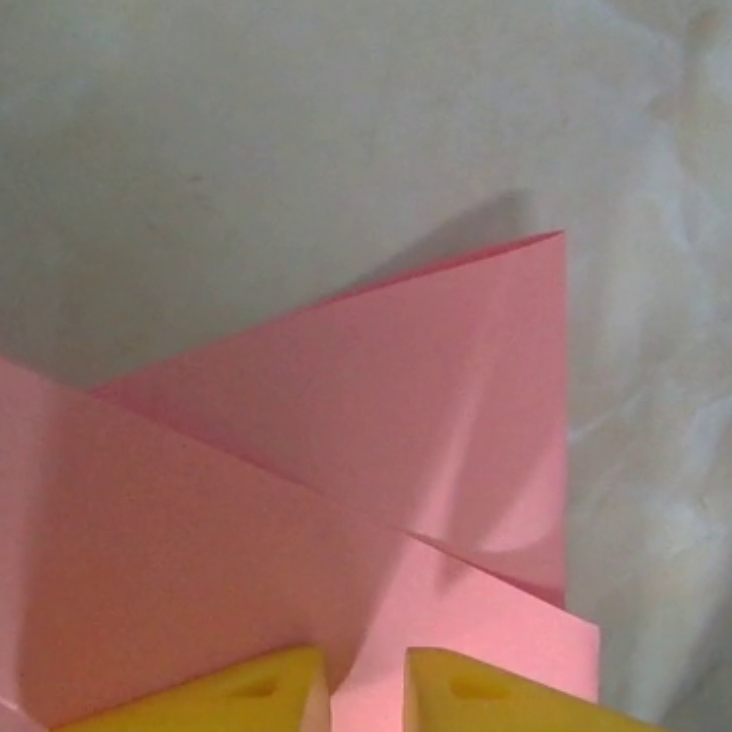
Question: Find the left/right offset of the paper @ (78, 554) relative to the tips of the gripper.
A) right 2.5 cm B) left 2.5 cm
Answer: B

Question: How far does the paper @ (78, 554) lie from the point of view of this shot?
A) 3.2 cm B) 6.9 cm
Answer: B

